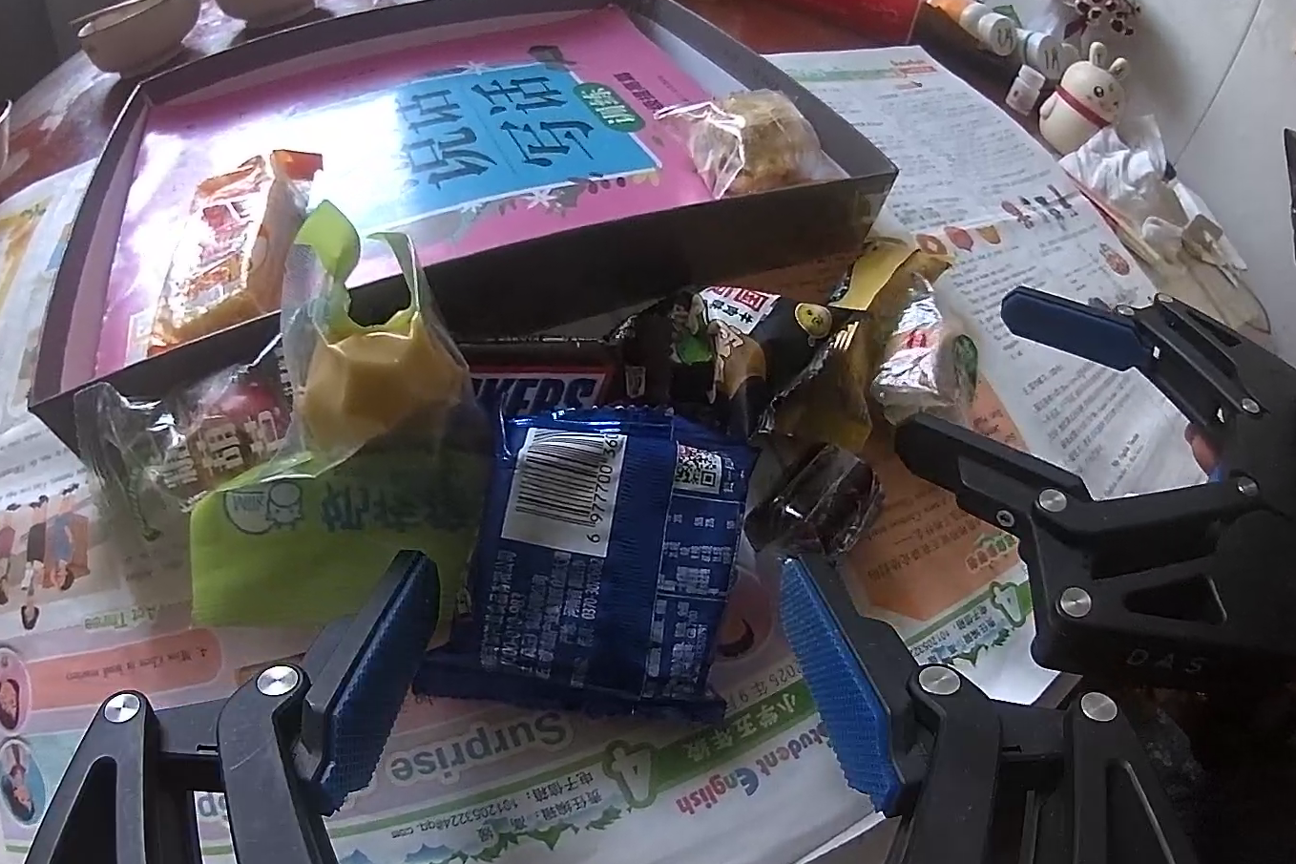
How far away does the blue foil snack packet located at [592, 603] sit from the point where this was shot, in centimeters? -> From where the picture was taken, the blue foil snack packet located at [592, 603] is about 11.2 centimeters away.
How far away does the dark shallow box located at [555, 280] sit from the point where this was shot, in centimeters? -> From where the picture was taken, the dark shallow box located at [555, 280] is about 16.3 centimeters away.
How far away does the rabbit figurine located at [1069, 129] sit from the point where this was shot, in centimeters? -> From where the picture was taken, the rabbit figurine located at [1069, 129] is about 35.1 centimeters away.
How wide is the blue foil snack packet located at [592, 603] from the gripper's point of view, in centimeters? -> The span of the blue foil snack packet located at [592, 603] from edge to edge is 5.2 centimeters.
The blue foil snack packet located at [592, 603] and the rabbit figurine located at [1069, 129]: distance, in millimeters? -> The real-world distance between the blue foil snack packet located at [592, 603] and the rabbit figurine located at [1069, 129] is approximately 538 millimeters.
